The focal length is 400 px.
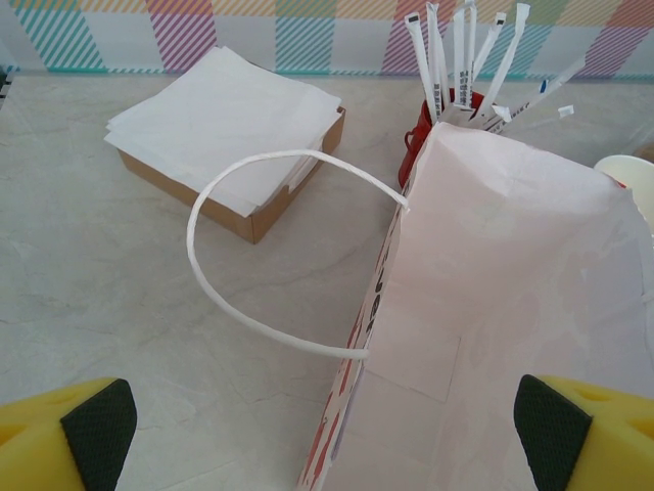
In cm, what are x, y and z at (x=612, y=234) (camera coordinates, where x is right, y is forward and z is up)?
(16.5, 22.5, 0.7)

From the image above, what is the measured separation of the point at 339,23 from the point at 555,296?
505mm

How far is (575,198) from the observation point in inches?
9.19

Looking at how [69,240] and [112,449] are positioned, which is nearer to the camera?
[112,449]

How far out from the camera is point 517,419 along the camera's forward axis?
93 millimetres

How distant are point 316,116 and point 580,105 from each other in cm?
47.0

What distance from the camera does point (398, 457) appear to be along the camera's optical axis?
1.233ft

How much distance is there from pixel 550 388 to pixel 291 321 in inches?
14.34

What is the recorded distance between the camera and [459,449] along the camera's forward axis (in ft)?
1.09

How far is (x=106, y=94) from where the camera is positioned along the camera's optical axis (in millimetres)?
577

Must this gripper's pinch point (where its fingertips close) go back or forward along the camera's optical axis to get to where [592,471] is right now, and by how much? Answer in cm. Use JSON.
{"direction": "back", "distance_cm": 2.4}

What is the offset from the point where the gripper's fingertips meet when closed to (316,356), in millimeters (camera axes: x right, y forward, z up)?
(-6, 323, -78)

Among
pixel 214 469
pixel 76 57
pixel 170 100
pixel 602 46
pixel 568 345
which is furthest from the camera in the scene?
pixel 602 46

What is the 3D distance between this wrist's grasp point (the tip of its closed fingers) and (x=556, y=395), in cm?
4.8

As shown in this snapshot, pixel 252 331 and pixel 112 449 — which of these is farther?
pixel 252 331

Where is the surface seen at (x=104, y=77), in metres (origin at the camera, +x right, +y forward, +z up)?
(-0.324, 0.595, 0.254)

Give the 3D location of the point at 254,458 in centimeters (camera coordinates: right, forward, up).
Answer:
(-6.1, 36.5, -19.4)

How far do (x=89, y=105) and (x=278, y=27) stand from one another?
11.57 inches

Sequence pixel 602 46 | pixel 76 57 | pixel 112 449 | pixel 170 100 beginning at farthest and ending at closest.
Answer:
pixel 602 46 → pixel 76 57 → pixel 170 100 → pixel 112 449

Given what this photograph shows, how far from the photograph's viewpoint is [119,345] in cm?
40.4

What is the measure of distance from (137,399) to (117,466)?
0.34 metres

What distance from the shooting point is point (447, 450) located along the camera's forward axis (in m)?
0.36

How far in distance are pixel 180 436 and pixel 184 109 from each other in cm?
36.4

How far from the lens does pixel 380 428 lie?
15.25 inches

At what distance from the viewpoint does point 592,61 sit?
0.69m

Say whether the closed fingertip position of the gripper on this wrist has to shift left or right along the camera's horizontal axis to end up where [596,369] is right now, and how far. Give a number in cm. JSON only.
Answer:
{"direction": "right", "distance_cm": 14.6}

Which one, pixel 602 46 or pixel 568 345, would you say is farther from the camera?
pixel 602 46
